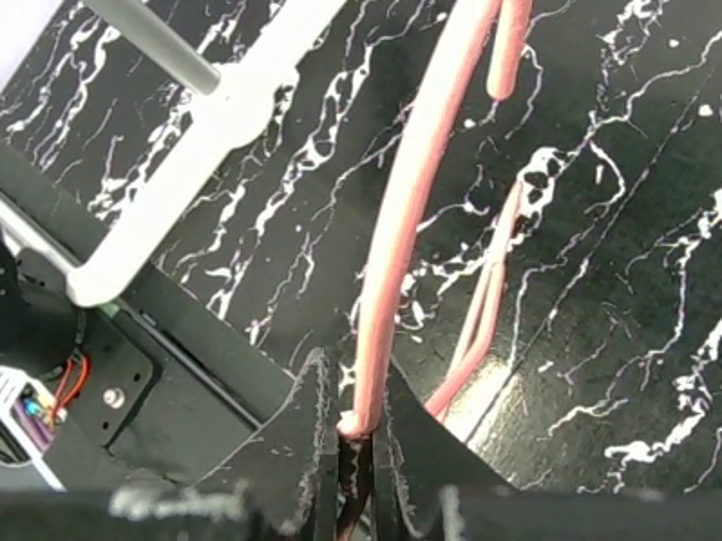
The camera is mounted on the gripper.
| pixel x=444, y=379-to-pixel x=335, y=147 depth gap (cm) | 8.8 |
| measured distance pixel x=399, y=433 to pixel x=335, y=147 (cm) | 40.7 |
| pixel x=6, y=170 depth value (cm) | 66.1 |
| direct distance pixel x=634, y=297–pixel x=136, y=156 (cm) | 40.2 |
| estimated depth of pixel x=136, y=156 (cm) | 57.9 |
